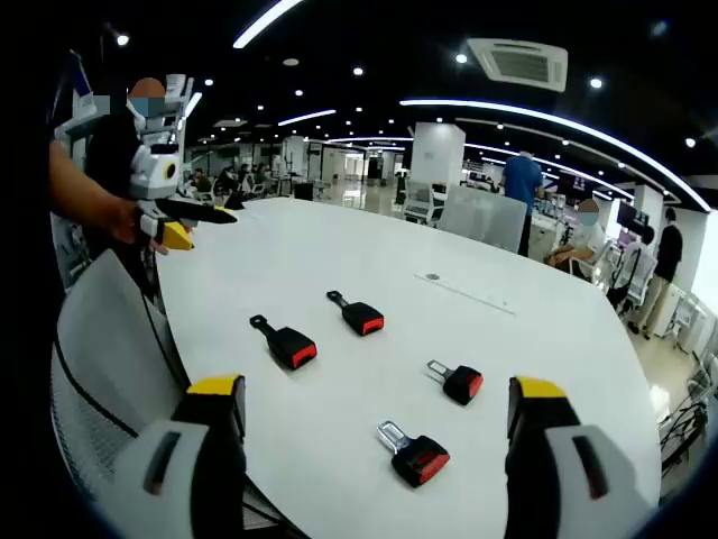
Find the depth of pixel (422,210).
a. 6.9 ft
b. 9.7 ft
b
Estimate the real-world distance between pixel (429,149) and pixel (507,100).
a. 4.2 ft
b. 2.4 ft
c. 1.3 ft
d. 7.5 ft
d
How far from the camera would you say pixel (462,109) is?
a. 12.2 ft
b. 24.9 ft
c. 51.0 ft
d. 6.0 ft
a
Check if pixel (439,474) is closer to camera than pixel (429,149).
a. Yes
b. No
a
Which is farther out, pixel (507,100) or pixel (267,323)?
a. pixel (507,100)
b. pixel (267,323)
a
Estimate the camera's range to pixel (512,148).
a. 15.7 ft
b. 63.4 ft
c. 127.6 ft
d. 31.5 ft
a
